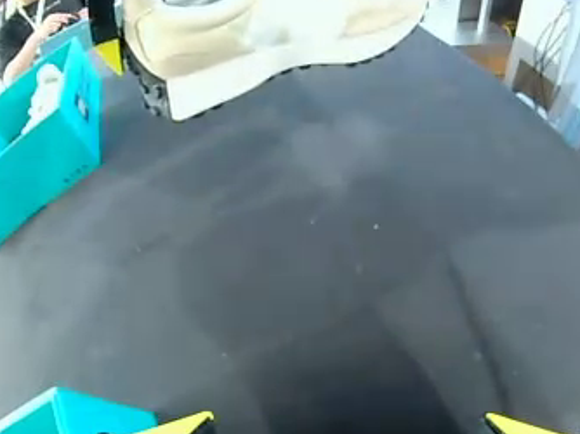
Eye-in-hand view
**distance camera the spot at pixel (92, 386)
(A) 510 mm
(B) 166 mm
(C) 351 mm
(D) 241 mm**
(C)

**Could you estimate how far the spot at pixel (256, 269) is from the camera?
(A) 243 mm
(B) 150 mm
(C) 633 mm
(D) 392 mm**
(D)

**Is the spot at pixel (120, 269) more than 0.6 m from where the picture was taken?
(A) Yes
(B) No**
(B)

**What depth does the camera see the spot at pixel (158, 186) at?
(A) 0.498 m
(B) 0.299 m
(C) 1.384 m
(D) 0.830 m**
(A)

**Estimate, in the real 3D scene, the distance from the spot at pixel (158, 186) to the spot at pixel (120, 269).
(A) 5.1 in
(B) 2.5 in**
(A)

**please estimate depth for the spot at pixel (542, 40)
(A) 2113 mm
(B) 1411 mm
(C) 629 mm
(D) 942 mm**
(D)

